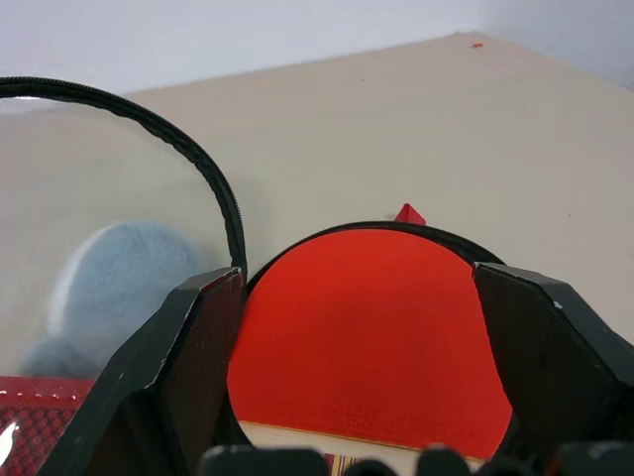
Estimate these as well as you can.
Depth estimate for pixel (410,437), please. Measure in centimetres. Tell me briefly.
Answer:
Pixel (410,437) sits 13.6 cm from the camera.
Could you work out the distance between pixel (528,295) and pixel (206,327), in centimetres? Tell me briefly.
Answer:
From pixel (528,295) to pixel (206,327) it is 6.3 cm.
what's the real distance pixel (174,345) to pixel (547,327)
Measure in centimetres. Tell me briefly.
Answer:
The distance of pixel (174,345) from pixel (547,327) is about 6.5 cm.
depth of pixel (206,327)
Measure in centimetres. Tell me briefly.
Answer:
The range from the camera to pixel (206,327) is 7.5 cm.
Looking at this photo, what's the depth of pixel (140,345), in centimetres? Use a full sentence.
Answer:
The estimated depth of pixel (140,345) from the camera is 6.4 cm.
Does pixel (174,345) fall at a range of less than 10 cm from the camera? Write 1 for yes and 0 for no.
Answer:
1
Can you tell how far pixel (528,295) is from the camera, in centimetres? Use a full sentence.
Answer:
From where the picture was taken, pixel (528,295) is about 7.6 cm away.
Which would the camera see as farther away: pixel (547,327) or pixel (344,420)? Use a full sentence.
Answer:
Of pixel (547,327) and pixel (344,420), the one with the larger depth is pixel (344,420).
